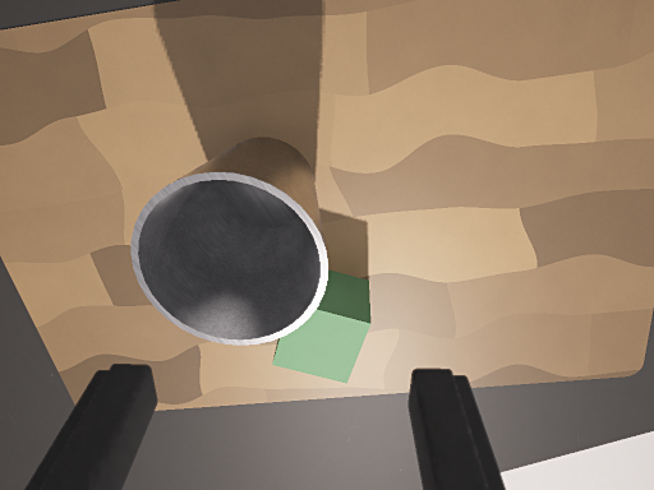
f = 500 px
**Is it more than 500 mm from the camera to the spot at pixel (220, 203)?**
No.

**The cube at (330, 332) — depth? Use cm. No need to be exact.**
Approx. 28 cm.

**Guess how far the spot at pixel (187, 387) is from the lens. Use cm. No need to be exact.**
Approx. 36 cm.

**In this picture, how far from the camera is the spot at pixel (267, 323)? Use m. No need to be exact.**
Approx. 0.22 m.

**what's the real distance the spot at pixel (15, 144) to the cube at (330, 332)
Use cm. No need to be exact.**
Approx. 21 cm.

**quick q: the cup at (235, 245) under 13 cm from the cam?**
No.

